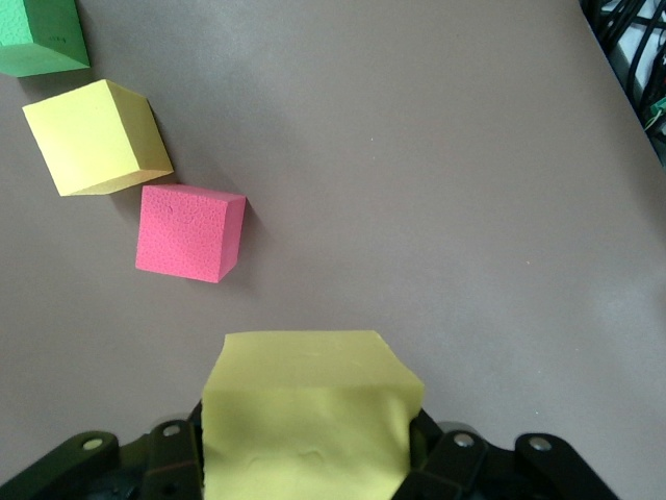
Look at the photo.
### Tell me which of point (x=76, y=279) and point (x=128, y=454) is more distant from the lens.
point (x=76, y=279)

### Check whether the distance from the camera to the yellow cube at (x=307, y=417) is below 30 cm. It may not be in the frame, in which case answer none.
yes

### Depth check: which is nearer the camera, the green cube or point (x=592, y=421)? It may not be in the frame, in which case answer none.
the green cube

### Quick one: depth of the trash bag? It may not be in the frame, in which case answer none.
none

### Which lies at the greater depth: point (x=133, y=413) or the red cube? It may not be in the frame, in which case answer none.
point (x=133, y=413)

